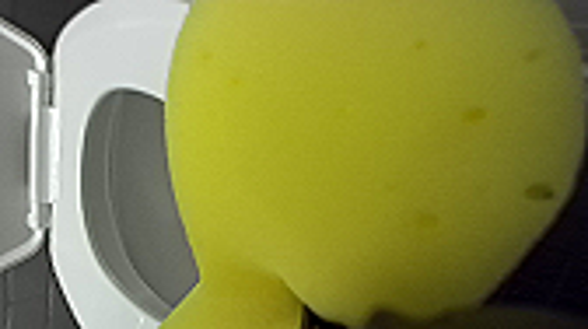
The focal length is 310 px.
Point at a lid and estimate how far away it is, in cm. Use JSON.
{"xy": [26, 211], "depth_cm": 41.0}
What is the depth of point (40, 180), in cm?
39.5
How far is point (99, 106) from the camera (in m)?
0.361
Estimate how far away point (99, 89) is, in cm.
34.4
